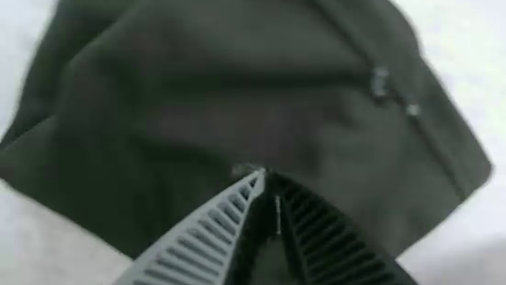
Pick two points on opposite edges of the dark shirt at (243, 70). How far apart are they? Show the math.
Physical size ≈ 17.8 cm
Opposite edges: (29, 70), (430, 70)
Size in the image = 430 − 29 = 401 px
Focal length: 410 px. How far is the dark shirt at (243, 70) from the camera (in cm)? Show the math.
Distance = focal length × physical size ÷ size in the image = 410 × 17.8 ÷ 401 = 18.2 cm
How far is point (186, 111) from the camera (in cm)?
17.7
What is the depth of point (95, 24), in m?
0.177
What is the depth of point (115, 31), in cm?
17.2
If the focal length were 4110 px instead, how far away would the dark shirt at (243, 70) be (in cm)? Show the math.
Distance = focal length × physical size ÷ size in the image = 4110 × 17.8 ÷ 401 = 182.4 cm
